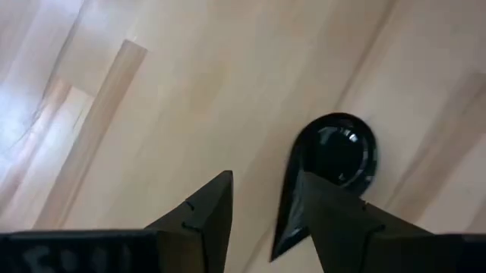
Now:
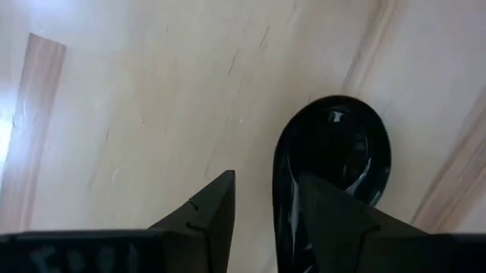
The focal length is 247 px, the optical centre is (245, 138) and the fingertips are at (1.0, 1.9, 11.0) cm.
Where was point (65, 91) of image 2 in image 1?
[132, 94]
